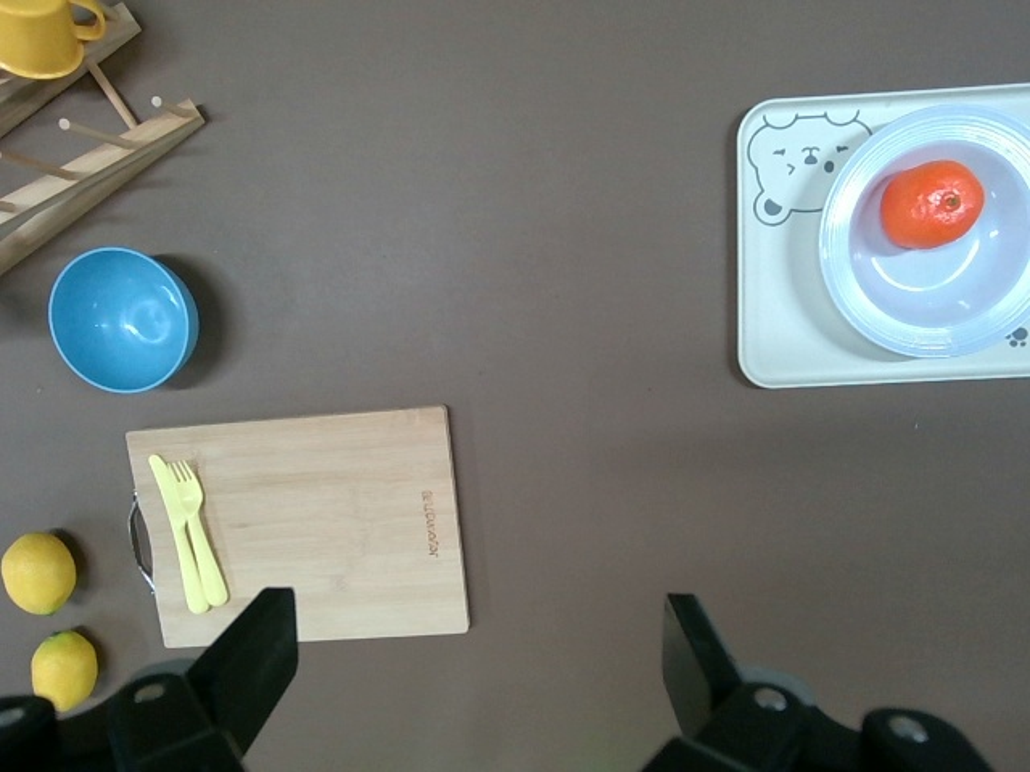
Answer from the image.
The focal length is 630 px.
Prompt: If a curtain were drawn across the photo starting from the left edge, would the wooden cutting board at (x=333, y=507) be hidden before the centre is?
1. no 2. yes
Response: 2

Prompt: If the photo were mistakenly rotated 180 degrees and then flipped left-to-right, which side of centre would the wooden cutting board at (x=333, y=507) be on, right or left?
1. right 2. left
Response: 2

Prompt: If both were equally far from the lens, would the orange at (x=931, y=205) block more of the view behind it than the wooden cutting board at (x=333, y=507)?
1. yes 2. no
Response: 2

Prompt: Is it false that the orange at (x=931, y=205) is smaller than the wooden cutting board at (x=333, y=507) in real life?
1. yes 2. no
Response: 2

